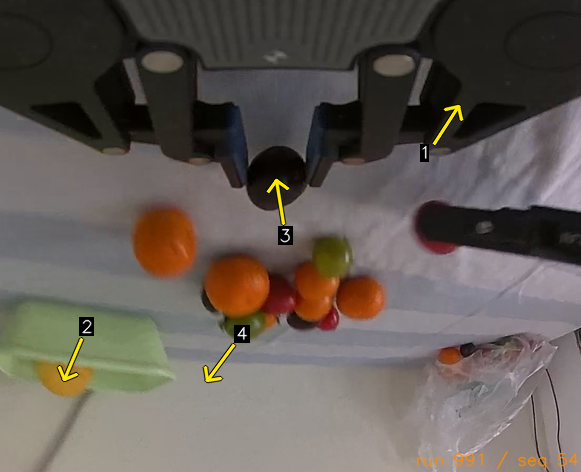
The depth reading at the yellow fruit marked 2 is 33.2 centimeters.
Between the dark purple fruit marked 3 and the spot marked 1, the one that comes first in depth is the spot marked 1.
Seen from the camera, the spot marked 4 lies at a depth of 50.0 centimeters.
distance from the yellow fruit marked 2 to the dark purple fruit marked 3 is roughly 34.1 centimeters
